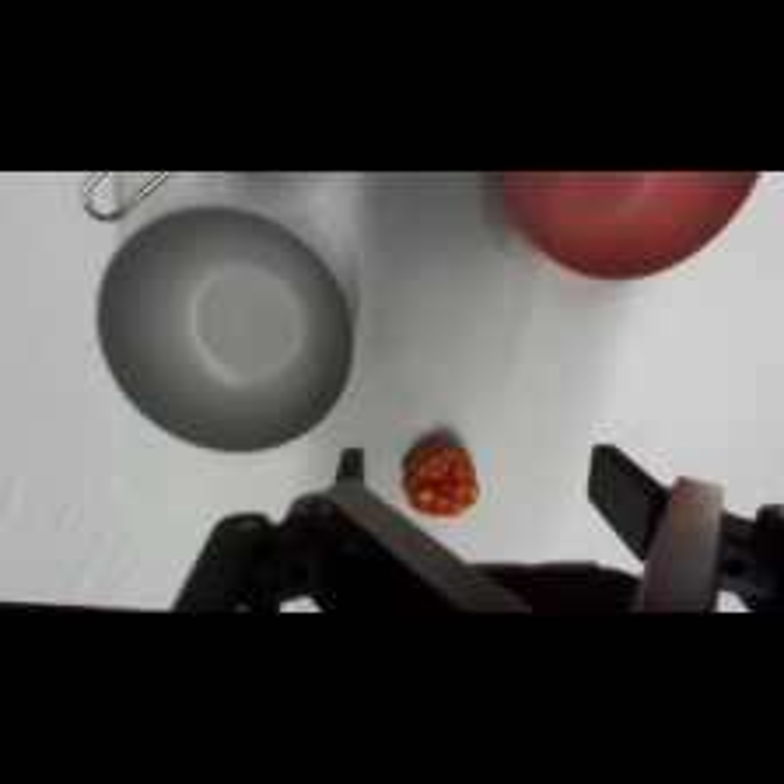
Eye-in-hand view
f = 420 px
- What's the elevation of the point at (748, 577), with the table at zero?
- Relative to the table, the height of the point at (748, 577) is 280 mm.
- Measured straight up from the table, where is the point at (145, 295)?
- The point at (145, 295) is 29 mm above the table.
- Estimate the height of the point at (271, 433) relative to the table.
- The point at (271, 433) is 46 mm above the table.
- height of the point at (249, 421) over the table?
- Relative to the table, the height of the point at (249, 421) is 30 mm.
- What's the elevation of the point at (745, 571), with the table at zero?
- Measured up from the table, the point at (745, 571) is at 279 mm.
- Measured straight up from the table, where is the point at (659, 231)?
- Measured up from the table, the point at (659, 231) is at 27 mm.
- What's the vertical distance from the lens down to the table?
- The lens's height over the table is 358 mm.
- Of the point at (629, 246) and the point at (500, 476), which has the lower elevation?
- The one that's lower is the point at (500, 476).
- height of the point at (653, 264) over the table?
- The point at (653, 264) is 53 mm above the table.
